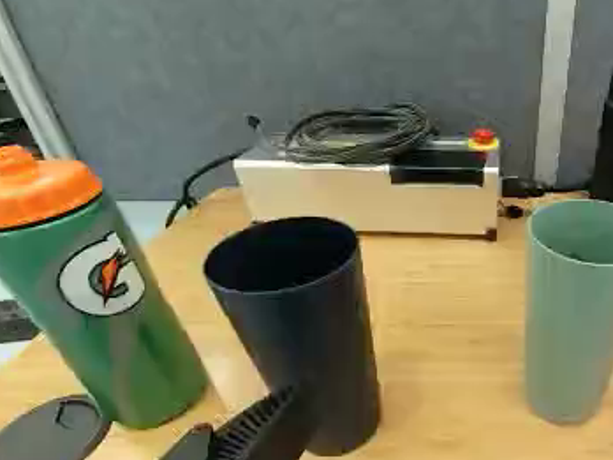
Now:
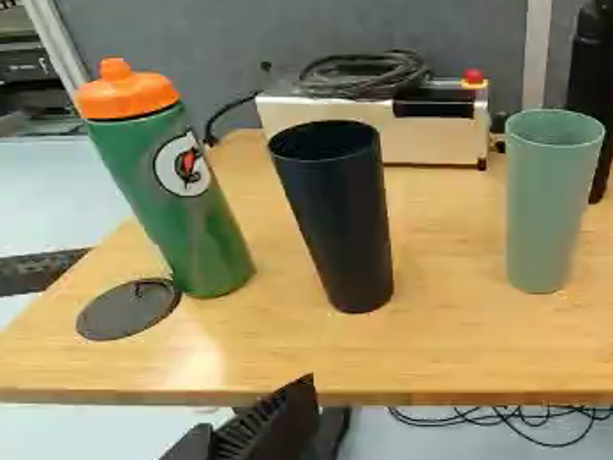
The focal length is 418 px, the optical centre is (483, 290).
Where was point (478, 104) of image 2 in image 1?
[488, 170]
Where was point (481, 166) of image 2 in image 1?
[491, 237]
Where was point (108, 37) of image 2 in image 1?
[81, 85]
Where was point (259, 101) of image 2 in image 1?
[239, 165]
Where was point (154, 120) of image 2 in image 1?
[61, 225]
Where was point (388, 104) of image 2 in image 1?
[384, 170]
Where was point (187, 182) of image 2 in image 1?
[107, 298]
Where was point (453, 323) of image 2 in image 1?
out of view
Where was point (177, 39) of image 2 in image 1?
[158, 91]
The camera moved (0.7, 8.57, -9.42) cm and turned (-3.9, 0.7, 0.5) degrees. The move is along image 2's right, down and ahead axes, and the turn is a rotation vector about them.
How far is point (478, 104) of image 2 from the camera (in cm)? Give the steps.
In image 1: (488, 170)
Lens distortion: small
With the camera's turn undone = (488, 170) rotated by (3.9, -0.7, -0.5) degrees = (482, 139)
Disparity in y = 139 - 104 = 35 px
Pixels from centre = 139 - 290 = -151 px
Depth = (focal length * move down - pixels from centre * move ahead) / disparity = (418 * 8.57 - (-151) * (-9.42)) / 35 = (3582.26 - 1422.42) / 35 = 2159.84 / 35 = 61.7 cm
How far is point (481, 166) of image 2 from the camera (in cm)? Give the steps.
In image 1: (491, 237)
Lens distortion: small
With the camera's turn undone = (491, 237) rotated by (3.9, -0.7, -0.5) degrees = (485, 208)
Disparity in y = 208 - 166 = 42 px
Pixels from centre = 208 - 290 = -82 px
Depth = (focal length * move down - pixels from centre * move ahead) / disparity = (418 * 8.57 - (-82) * (-9.42)) / 42 = (3582.26 - 772.44) / 42 = 2809.82 / 42 = 66.9 cm
